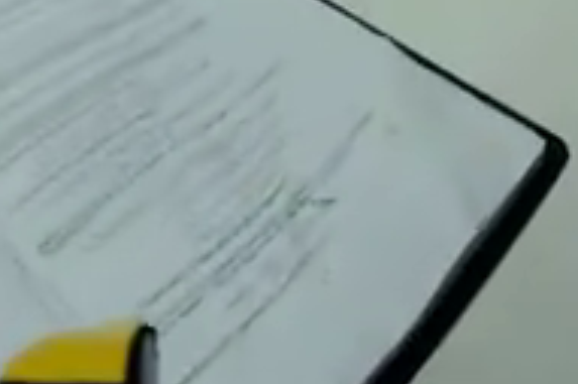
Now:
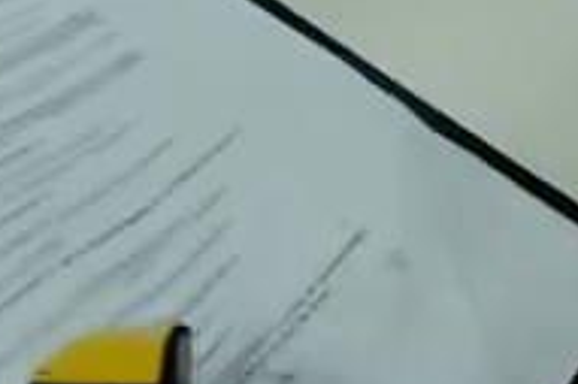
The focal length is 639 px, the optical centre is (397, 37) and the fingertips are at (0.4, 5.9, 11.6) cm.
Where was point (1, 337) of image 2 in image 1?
[132, 200]
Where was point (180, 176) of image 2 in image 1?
[245, 92]
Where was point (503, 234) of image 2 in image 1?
[459, 121]
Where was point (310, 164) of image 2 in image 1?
[331, 80]
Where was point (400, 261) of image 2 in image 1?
[395, 130]
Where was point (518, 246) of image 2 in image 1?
[470, 129]
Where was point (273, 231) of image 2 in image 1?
[311, 117]
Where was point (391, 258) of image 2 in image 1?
[390, 128]
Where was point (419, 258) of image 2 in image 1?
[405, 131]
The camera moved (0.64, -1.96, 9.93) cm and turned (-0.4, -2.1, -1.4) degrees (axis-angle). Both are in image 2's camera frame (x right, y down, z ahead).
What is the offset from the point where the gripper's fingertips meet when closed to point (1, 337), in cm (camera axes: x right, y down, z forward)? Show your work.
Same point in image 1: (132, 200)
Lens distortion: too large to triangulate
Depth ≈ 12.6 cm
Right of the camera ≈ -10.0 cm
Down from the camera ≈ 7.6 cm
Offset = (right, down, depth) - fingertips = (-10.0, 7.6, 12.6) - (0.4, 5.9, 11.6) = (-10.4, 1.7, 1.0) cm
Is that point where the fingertips would close? no
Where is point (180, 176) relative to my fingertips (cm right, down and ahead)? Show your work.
Same point in image 1: (245, 92)
Lens distortion: too large to triangulate
Depth ≈ 17.2 cm
Right of the camera ≈ -6.2 cm
Down from the camera ≈ 4.0 cm
Offset = (right, down, depth) - fingertips = (-6.2, 4.0, 17.2) - (0.4, 5.9, 11.6) = (-6.6, -1.9, 5.6) cm
Is that point where the fingertips would close? no
